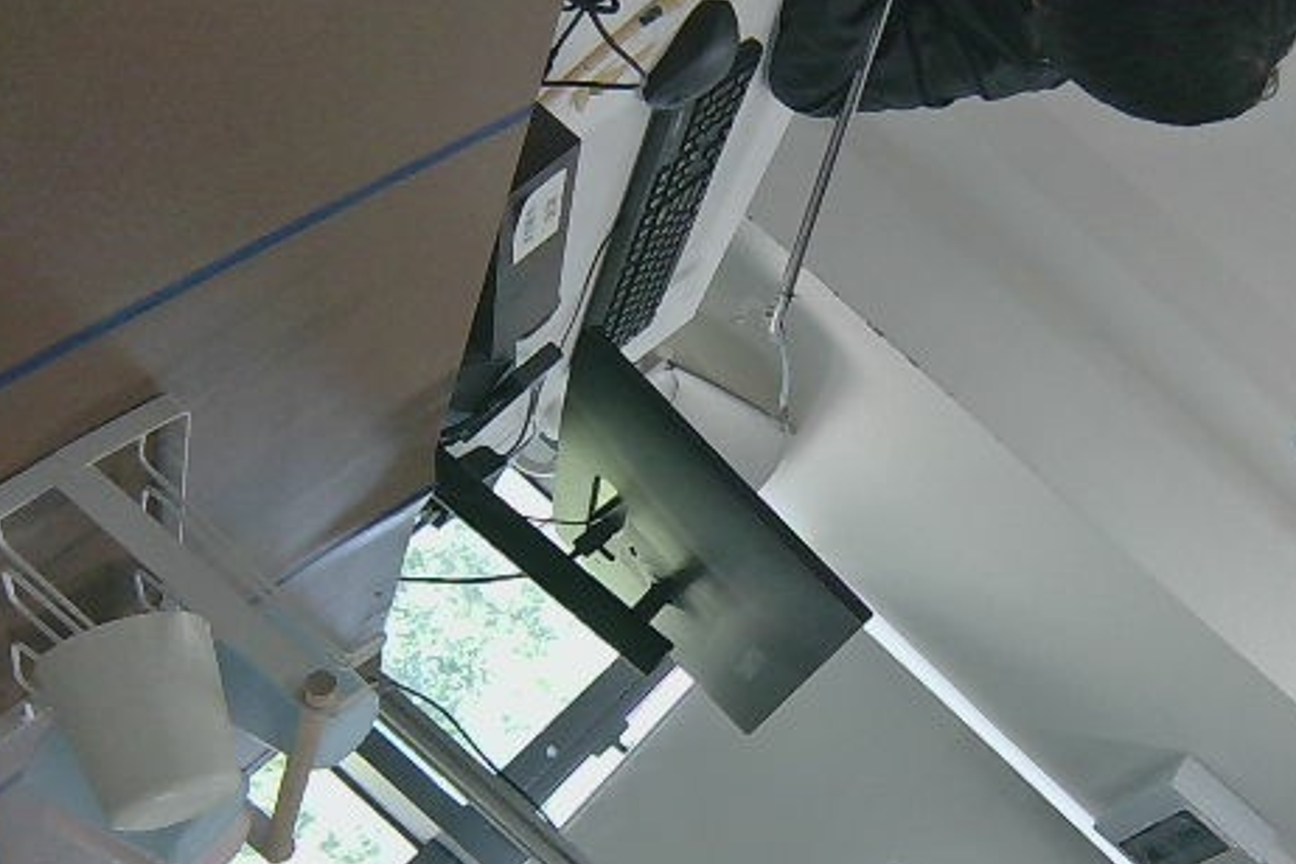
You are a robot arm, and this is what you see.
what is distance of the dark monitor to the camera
About 112.6 centimeters.
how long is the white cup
About 9.4 centimeters.
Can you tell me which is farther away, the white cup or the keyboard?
The keyboard.
